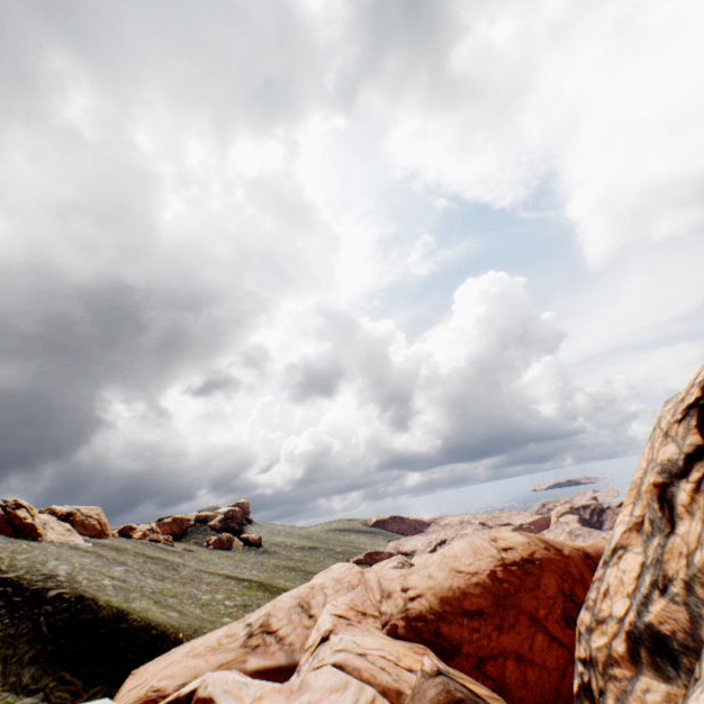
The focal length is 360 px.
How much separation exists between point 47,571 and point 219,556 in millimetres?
53516

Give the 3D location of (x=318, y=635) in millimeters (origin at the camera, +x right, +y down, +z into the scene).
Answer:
(-1376, 11906, 15156)

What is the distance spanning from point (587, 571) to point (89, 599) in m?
33.2

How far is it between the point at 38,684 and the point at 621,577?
105 feet

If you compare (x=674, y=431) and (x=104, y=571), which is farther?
(x=104, y=571)

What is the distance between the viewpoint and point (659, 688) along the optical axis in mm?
8345

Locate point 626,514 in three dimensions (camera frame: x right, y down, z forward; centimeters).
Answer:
(883, 522, 1151)

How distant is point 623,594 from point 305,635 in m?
12.7

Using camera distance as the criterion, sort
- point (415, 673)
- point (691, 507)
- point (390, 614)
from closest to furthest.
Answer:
point (691, 507) → point (415, 673) → point (390, 614)

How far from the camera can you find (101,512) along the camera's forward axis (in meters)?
68.8

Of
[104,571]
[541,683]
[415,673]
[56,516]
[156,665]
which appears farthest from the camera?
[56,516]

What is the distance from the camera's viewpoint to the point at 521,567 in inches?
641

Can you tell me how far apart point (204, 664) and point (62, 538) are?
59498mm

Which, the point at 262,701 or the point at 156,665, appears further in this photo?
the point at 156,665

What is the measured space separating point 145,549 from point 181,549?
12.0 meters

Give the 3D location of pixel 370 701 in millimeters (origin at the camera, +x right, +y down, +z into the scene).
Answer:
(367, 6789, 7028)

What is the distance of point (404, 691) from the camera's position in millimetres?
11416

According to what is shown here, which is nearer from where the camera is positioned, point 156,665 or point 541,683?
point 541,683

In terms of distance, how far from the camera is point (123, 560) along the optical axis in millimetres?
54550

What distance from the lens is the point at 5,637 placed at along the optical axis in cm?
2385

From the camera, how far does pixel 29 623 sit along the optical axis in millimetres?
24873

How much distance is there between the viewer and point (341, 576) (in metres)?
19.6

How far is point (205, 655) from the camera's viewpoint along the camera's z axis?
622 inches
